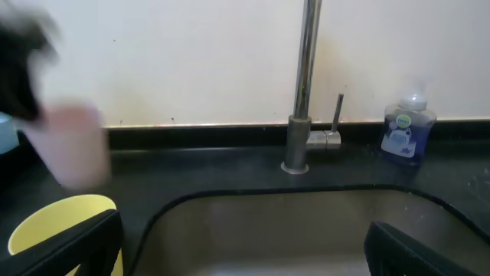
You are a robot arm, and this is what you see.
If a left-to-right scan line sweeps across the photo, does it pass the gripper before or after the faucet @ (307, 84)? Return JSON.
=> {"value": "before"}
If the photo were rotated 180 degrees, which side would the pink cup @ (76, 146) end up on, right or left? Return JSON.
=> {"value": "right"}
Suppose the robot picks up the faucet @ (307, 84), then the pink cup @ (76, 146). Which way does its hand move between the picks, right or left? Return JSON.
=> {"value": "left"}
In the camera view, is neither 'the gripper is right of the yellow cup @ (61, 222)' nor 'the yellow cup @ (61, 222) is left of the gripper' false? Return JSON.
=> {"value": "yes"}
